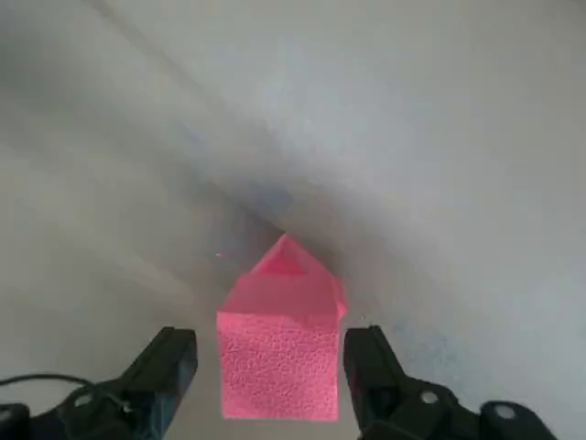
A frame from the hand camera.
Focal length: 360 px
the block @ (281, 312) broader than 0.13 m No.
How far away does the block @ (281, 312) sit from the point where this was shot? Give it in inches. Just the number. 7
